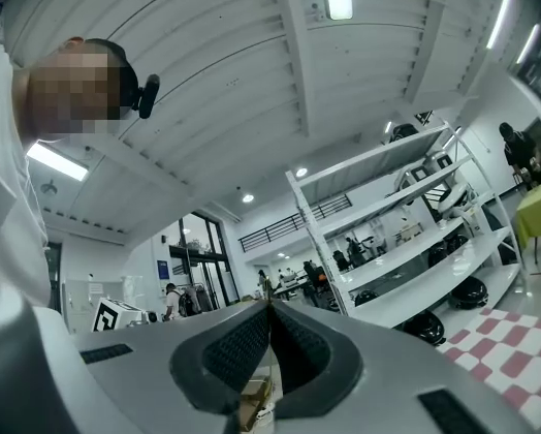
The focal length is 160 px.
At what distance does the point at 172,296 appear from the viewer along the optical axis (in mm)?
2335

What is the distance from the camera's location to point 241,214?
7469 millimetres

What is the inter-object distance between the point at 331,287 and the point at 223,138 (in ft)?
6.868

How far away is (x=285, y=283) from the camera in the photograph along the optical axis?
3.118 m

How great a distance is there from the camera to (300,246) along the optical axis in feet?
22.236

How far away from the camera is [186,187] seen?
7.149 feet

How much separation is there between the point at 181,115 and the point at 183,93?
23.2 centimetres

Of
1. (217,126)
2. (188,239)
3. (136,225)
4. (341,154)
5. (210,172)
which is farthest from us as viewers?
(341,154)

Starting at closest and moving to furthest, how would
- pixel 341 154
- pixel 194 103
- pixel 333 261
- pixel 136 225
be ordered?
pixel 333 261 < pixel 194 103 < pixel 136 225 < pixel 341 154

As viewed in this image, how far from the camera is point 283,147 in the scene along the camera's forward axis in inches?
81.85

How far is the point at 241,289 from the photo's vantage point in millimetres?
5953

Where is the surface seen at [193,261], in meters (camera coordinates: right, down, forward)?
(-2.544, 1.470, 4.744)

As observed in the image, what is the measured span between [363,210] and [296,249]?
19.571 ft

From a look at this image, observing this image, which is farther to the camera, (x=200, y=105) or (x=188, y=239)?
(x=188, y=239)

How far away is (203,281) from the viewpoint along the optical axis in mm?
4773

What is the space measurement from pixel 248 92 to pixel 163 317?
407.4 cm

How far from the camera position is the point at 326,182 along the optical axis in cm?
139.7

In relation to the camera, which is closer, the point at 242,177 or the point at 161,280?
the point at 242,177

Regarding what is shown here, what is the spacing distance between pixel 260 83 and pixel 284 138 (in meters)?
0.870

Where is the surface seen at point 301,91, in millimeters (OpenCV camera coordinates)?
(326, -1311, 1381)

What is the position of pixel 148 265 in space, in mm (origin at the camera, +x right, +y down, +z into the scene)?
(-2708, 1037, 2852)

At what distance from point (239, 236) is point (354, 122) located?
250.43 inches

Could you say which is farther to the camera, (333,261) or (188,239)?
(188,239)
